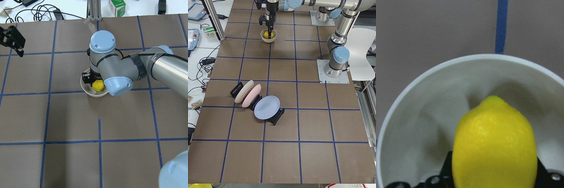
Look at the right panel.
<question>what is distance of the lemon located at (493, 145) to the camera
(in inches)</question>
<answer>4 inches</answer>
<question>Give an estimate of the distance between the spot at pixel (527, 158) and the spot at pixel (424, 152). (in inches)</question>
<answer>4 inches</answer>
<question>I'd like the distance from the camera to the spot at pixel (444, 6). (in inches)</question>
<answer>7 inches</answer>
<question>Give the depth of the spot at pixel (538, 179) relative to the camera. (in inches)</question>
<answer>4 inches</answer>
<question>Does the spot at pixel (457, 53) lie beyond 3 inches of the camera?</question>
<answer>Yes</answer>
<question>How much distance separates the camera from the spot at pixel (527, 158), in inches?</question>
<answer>4 inches</answer>
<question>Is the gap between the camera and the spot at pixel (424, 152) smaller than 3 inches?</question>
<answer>No</answer>
